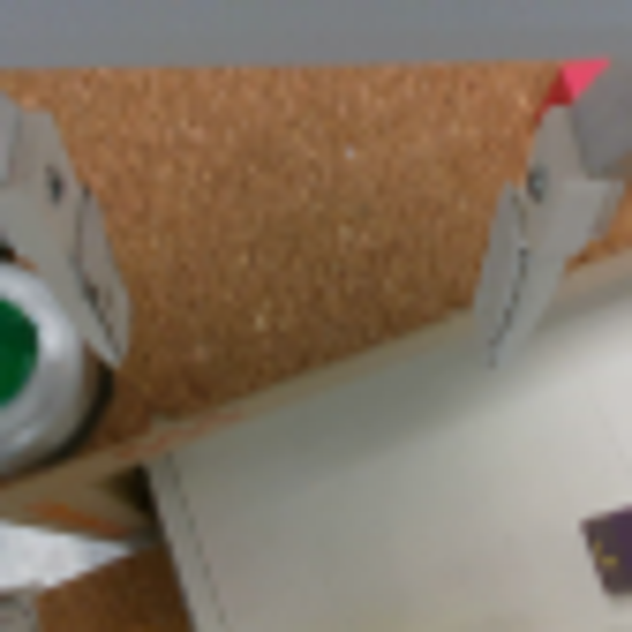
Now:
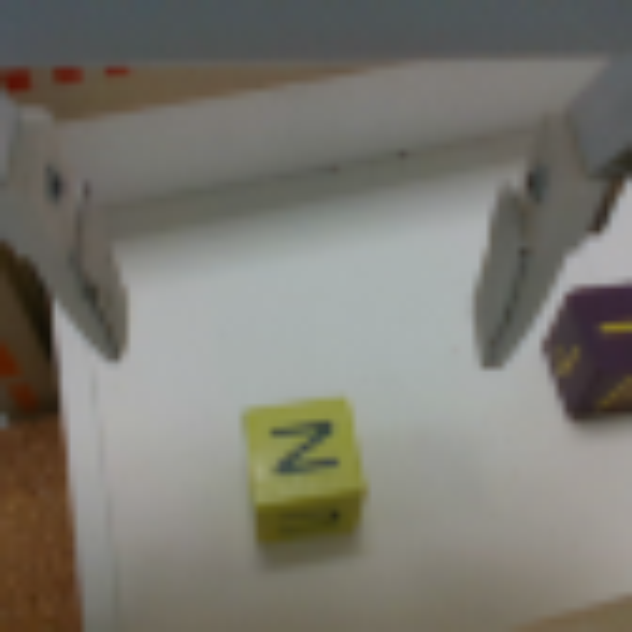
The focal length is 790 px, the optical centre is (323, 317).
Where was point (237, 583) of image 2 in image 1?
out of view
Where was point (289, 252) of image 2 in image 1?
[365, 457]
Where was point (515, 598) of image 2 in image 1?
out of view
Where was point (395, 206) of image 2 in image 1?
[449, 396]
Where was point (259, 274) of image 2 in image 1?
[343, 485]
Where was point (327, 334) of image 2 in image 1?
[410, 540]
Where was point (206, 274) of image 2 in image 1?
[299, 491]
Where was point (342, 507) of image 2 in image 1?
out of view
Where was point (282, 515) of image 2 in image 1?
out of view
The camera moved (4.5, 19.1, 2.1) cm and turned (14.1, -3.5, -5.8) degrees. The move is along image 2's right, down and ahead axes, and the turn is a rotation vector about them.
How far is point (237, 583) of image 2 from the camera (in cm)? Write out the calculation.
Same point in image 1: out of view, so can't triangulate
Depth ≈ 26.2 cm
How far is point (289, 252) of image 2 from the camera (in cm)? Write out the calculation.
Same point in image 1: (365, 457)
Lens distortion: small
Corrected for the turn = (365, 457) rotated by (-14.1, 3.5, 5.8) degrees = (393, 679)
Disparity in y = 679 - 252 = 427 px
Pixels from centre = 679 - 317 = 362 px
Depth = (focal length * move down - pixels from centre * move ahead) / disparity = (790 * 19.1 - 362 * 2.1) / 427 = (15089 - 760.2) / 427 = 14328.8 / 427 = 33.6 cm
